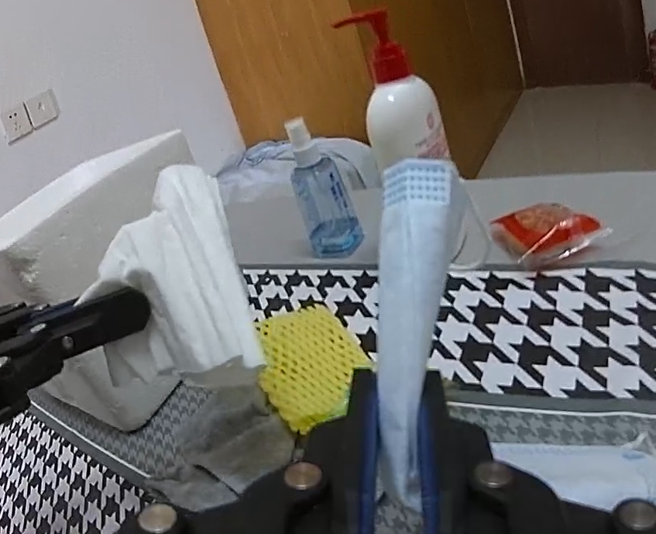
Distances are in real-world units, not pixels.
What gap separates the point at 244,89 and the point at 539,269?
152.6cm

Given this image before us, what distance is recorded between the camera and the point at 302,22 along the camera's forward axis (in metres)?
1.359

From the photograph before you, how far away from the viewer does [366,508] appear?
2.94 inches

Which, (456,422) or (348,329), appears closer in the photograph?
(456,422)

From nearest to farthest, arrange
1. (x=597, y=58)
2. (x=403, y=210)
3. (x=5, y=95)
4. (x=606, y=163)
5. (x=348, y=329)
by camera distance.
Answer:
(x=403, y=210) < (x=348, y=329) < (x=5, y=95) < (x=606, y=163) < (x=597, y=58)

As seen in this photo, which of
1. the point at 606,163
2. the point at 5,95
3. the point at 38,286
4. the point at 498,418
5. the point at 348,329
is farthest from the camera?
the point at 606,163

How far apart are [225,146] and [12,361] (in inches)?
64.57

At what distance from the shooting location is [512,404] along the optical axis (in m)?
0.232

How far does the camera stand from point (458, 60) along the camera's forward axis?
81.03 inches

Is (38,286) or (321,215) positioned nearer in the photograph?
(38,286)

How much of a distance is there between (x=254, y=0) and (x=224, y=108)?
1.401ft

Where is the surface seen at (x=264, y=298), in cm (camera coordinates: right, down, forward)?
(-5.6, 2.7, 41.7)

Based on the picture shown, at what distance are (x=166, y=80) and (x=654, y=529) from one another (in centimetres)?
164.2

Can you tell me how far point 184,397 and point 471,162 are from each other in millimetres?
2109

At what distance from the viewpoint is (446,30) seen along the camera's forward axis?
192.5 centimetres

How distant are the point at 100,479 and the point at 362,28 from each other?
1375 millimetres

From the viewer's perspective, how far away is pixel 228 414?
0.898ft

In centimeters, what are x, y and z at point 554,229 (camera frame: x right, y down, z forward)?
(16.0, -2.7, 31.0)

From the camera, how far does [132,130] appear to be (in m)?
1.346

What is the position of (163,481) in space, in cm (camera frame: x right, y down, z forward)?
(-10.4, 12.9, 25.7)

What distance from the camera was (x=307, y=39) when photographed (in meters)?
1.388

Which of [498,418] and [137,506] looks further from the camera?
[137,506]

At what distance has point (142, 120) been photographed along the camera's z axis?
1371 mm
